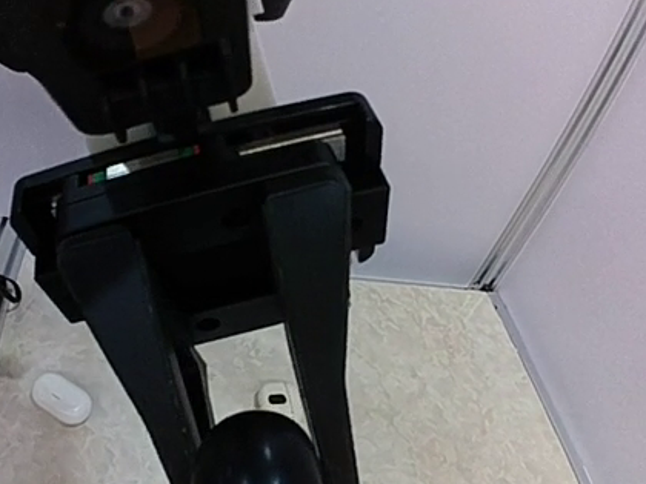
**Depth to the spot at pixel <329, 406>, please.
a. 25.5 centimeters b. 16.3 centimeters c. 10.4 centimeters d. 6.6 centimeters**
c

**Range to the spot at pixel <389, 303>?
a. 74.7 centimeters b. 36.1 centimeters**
a

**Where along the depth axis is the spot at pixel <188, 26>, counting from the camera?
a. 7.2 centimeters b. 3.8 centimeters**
a

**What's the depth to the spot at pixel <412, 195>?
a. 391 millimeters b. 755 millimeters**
b

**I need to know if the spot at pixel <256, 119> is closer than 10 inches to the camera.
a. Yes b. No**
a

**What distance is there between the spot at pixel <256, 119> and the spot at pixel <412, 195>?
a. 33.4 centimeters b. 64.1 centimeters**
b

